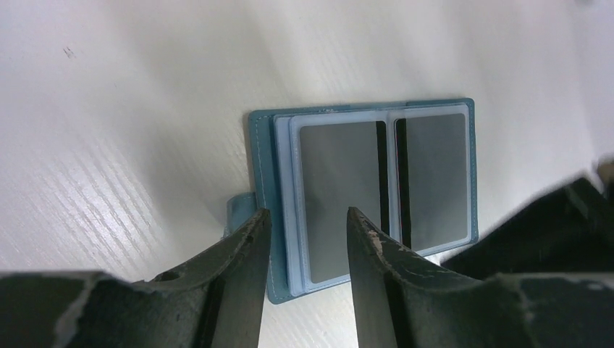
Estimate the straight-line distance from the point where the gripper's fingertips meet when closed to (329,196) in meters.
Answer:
0.024

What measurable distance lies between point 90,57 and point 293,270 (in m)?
0.133

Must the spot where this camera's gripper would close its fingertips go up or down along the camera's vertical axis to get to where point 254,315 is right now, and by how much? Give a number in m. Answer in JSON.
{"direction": "down", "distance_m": 0.027}

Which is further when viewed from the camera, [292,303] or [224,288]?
[292,303]

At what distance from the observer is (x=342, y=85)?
0.176 meters

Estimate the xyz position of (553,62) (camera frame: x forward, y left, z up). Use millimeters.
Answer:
(254, -198, 92)

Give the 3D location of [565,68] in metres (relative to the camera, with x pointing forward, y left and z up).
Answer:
(0.262, -0.214, 0.090)

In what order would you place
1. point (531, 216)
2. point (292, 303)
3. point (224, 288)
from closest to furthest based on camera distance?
point (224, 288), point (531, 216), point (292, 303)

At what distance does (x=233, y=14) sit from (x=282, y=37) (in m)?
0.026

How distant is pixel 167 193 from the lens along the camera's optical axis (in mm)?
144

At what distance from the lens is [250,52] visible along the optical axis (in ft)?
0.502

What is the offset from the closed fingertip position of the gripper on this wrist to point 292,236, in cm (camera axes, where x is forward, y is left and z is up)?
(1.4, 0.8, -1.4)

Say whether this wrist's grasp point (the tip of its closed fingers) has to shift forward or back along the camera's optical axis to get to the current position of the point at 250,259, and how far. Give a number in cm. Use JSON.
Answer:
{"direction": "back", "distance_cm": 5.5}

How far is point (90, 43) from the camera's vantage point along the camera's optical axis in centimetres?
12.6

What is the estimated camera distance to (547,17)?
245 millimetres

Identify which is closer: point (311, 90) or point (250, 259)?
point (250, 259)

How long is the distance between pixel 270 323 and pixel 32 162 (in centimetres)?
13.4

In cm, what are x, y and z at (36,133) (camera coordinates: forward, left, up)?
(12.2, 10.8, 1.6)

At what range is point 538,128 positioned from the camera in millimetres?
255

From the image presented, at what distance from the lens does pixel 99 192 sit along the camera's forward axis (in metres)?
0.133

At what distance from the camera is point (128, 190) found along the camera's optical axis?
13.7cm

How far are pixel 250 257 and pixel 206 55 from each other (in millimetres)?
99

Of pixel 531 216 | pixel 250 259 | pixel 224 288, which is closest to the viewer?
pixel 224 288

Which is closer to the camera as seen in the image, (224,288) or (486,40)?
(224,288)

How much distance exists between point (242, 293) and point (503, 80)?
0.242 meters

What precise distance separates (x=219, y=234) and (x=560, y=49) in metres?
0.303

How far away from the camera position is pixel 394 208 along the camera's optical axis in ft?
0.620
